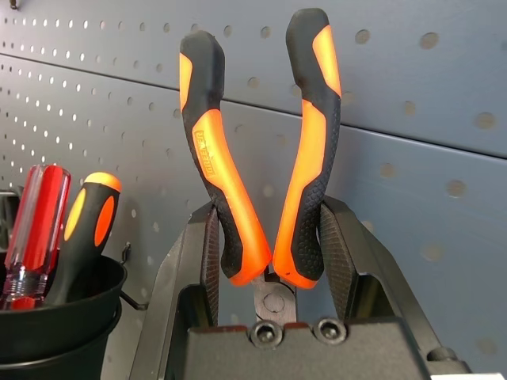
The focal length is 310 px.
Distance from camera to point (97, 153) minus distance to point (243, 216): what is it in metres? 0.158
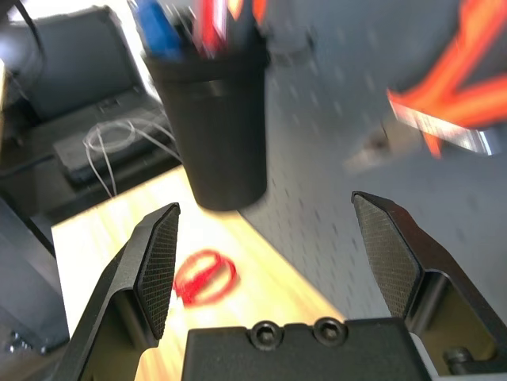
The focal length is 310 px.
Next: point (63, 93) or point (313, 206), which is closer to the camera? point (313, 206)
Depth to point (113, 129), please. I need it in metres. 0.963
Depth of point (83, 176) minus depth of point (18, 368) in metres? -0.167
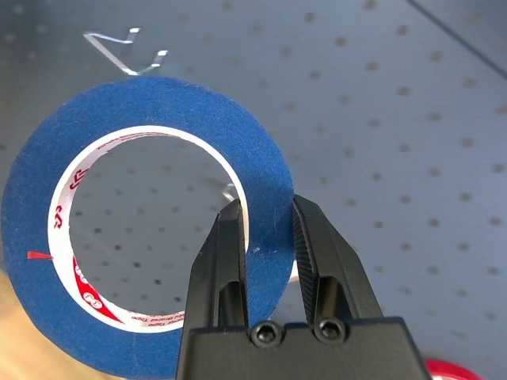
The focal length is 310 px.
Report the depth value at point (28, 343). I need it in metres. 0.297
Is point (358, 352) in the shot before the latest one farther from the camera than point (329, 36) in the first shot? Nope.
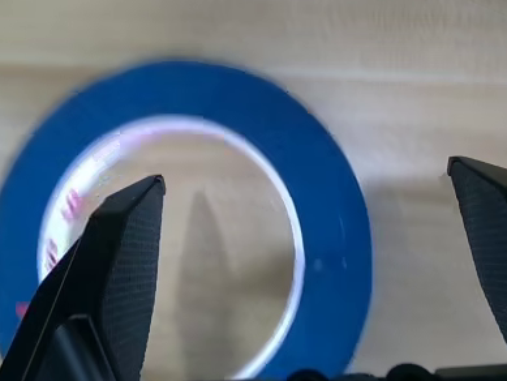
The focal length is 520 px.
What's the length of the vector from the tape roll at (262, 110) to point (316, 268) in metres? 0.053
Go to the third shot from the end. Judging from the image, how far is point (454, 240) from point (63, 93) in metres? 1.624
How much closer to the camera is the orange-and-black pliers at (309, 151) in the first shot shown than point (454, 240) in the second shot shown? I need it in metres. 0.104
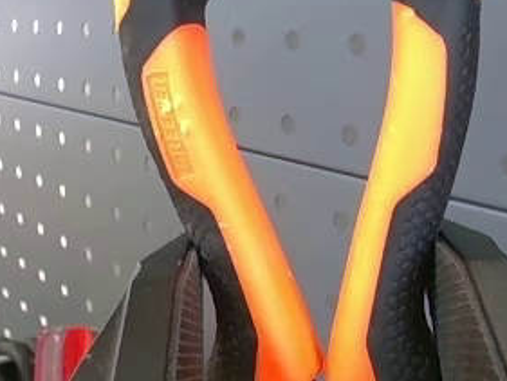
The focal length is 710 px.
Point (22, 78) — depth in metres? 0.369
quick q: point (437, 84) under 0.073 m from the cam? Nope.
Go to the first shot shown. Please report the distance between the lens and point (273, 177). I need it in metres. 0.163
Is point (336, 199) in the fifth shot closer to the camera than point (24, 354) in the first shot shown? Nope.
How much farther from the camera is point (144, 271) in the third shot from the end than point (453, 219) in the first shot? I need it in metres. 0.186
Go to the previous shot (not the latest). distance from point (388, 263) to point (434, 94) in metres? 0.056
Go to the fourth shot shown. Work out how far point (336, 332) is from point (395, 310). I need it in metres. 0.020
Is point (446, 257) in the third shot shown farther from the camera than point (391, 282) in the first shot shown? Yep.
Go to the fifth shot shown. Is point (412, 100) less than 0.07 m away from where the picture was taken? Nope.
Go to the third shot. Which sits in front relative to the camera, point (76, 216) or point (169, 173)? point (169, 173)
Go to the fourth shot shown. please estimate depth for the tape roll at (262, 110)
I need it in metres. 0.169
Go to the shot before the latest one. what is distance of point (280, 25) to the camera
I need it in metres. 0.173
